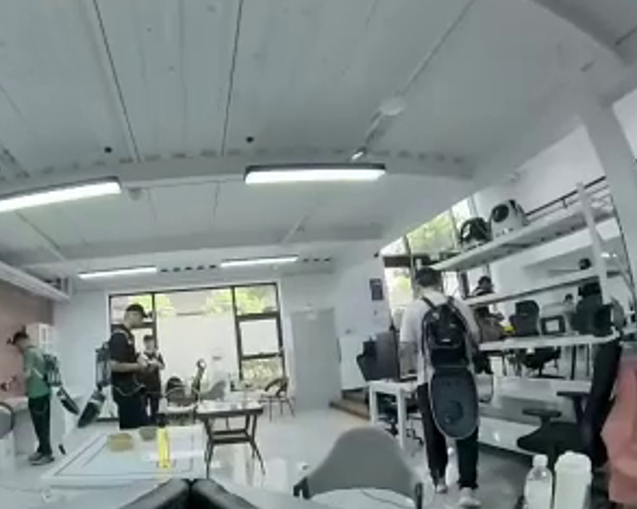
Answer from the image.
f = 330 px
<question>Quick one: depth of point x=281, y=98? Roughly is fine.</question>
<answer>Point x=281, y=98 sits about 2.4 m away.</answer>
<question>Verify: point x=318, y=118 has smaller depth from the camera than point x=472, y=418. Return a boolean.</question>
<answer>False</answer>
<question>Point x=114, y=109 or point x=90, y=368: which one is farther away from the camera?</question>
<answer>The farther one is point x=90, y=368.</answer>
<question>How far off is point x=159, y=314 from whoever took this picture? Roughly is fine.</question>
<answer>Depth: 4.4 m.</answer>
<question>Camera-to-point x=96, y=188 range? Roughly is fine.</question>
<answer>Roughly 2.1 m.</answer>
